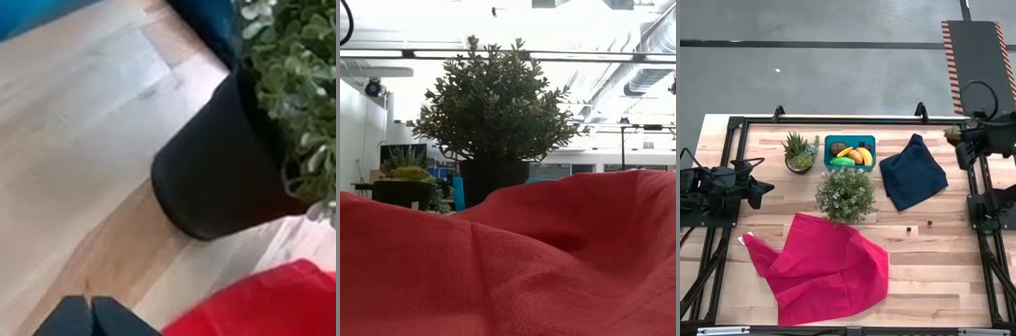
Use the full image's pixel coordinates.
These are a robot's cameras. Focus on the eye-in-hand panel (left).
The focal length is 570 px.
How far from the camera would you say the black pot at (x=227, y=169) is? Answer: Approximately 0.298 metres
How far into the scene is the spot at (x=4, y=148), counting from the camera? Answer: Approximately 0.274 metres
Tell me how far it is between the spot at (x=39, y=139) and the black pot at (x=227, y=169). Answer: Approximately 0.097 metres
Tell me if the spot at (x=39, y=139) is farther away than the spot at (x=275, y=96). Answer: Yes
Now find how far the spot at (x=23, y=115) is from the spot at (x=161, y=218). Answer: Approximately 0.098 metres
Where along the depth axis is the spot at (x=23, y=115), counting from the camera? Answer: Approximately 0.296 metres
What is the distance between the camera and the spot at (x=100, y=138)? Answer: Approximately 0.330 metres
How far into the scene is the spot at (x=173, y=314), counting from the camera? Answer: Approximately 0.301 metres
